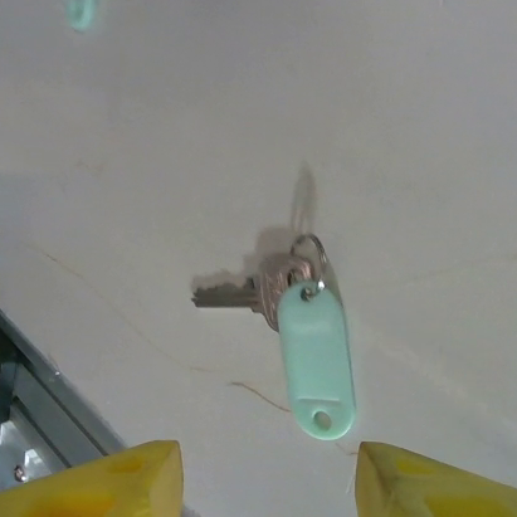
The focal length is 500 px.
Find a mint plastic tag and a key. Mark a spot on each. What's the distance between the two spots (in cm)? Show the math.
Mint plastic tag: at (313, 339), depth ≈ 14.9 cm
Key: at (281, 269), depth ≈ 15.5 cm
Difference in the image plane ≈ 2.3 cm
Depth difference = 15.5 - 14.9 = 0.6 cm
Distance = √(difference in the image plane² + depth difference²) = √(2.3² + 0.6²) = 2.4 cm
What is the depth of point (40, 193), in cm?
23.9
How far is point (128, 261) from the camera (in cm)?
20.3
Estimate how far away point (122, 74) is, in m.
0.192
